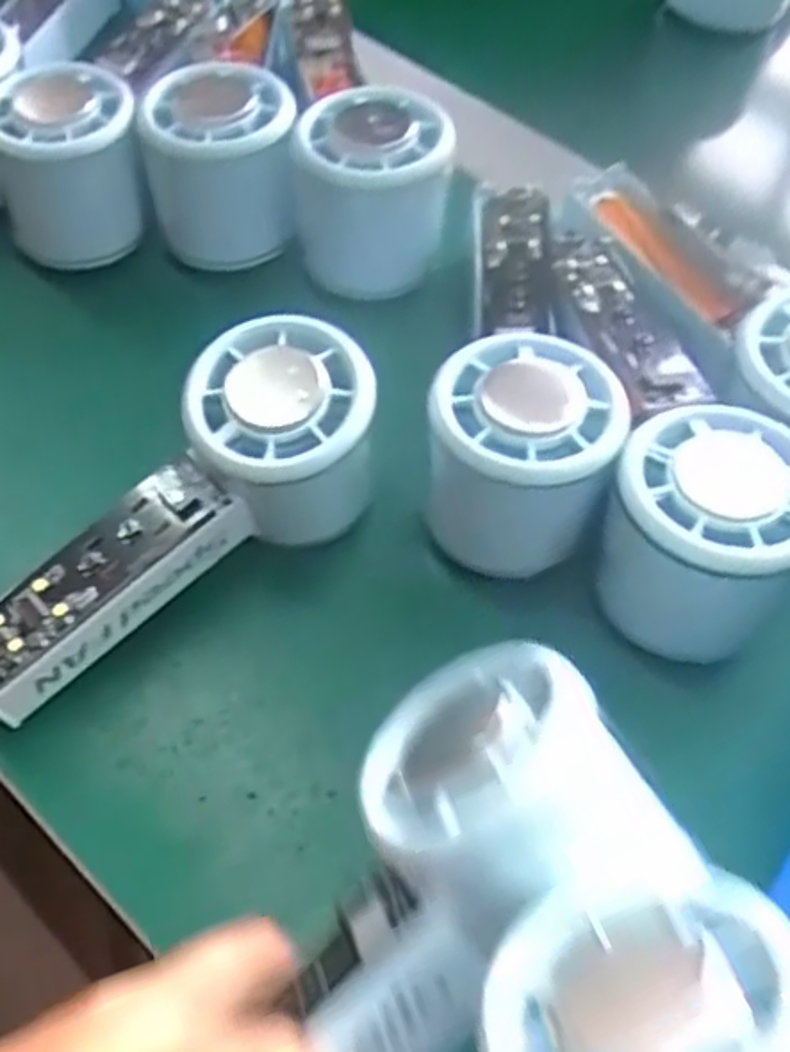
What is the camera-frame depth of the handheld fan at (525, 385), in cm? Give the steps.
Opposite edges: (540, 191), (453, 562)
Actual span across the view ≈ 13.0 cm
Span in pixels = √((540 - 453)² + (562 - 191)²) = 381 px
Focal length ≈ 1010 px
Distance from the camera = focal length · actual span / span in pixels = 1010 · 13.0 / 381 = 34.5 cm
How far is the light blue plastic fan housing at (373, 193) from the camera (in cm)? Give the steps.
Opposite edges: (370, 84), (370, 302)
Actual span across the view ≈ 8.4 cm
Span in pixels = 302 - 84 = 218 px
Distance from the camera = focal length · actual span / span in pixels = 1010 · 8.4 / 218 = 38.9 cm
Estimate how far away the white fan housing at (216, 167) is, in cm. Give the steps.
Opposite edges: (216, 62), (216, 272)
Actual span across the view ≈ 8.3 cm
Span in pixels = 272 - 62 = 210 px
Distance from the camera = focal length · actual span / span in pixels = 1010 · 8.3 / 210 = 39.9 cm
